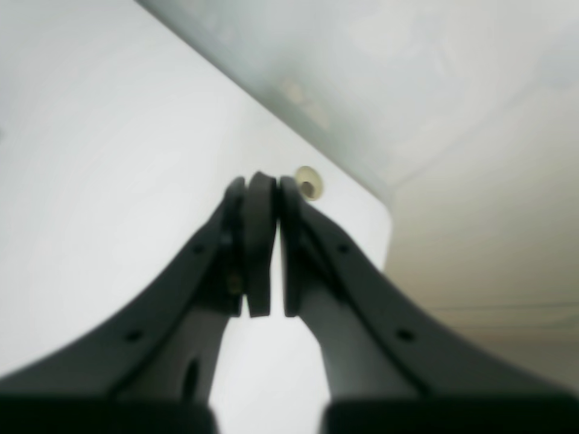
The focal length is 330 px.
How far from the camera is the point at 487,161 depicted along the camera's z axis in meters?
0.561

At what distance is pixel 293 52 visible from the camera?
0.529 meters

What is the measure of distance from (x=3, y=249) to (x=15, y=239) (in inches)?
0.57

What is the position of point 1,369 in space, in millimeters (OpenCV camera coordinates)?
(-271, 144, 293)

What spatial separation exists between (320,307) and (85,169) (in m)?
0.395

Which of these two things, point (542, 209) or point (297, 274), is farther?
point (542, 209)

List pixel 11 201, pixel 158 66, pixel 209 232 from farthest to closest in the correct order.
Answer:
pixel 158 66, pixel 11 201, pixel 209 232

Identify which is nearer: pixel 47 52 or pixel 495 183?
pixel 47 52

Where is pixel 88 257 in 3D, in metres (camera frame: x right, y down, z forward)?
(-0.226, 0.046, 0.360)

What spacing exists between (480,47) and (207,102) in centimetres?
38.0

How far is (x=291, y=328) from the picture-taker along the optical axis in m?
0.493

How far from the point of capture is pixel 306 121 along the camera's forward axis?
0.626 meters

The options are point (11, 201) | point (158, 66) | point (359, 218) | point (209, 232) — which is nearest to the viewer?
point (209, 232)

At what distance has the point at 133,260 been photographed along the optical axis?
0.387 metres

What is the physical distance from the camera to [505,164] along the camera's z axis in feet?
1.815

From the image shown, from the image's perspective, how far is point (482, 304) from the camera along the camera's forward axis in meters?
0.884

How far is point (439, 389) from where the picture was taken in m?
0.048

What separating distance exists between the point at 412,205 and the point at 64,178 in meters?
0.614

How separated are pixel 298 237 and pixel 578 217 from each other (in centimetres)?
68.8

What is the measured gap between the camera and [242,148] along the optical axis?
0.524 m

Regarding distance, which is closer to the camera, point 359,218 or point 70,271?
point 70,271

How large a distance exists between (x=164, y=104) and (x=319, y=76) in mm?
251

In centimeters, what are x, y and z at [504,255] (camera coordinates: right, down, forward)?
(44.8, 8.0, 71.4)
